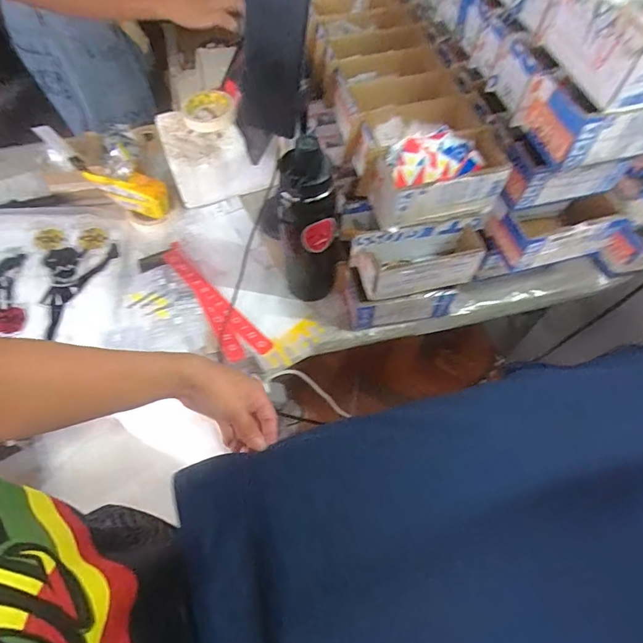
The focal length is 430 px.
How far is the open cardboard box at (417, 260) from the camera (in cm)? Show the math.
Opposite edges: (350, 266), (485, 246)
Actual size ≈ 18.9 cm
Apparent size = √((485 - 350)² + (266 - 246)²) = 136 px
Depth = focal length · actual size / apparent size = 430 · 18.9 / 136 = 59.8 cm
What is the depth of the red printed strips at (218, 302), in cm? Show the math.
Opposite edges: (164, 252), (262, 355)
Actual size ≈ 23.4 cm
Apparent size = √((262 - 164)² + (355 - 252)²) = 142 px
Depth = focal length · actual size / apparent size = 430 · 23.4 / 142 = 70.9 cm
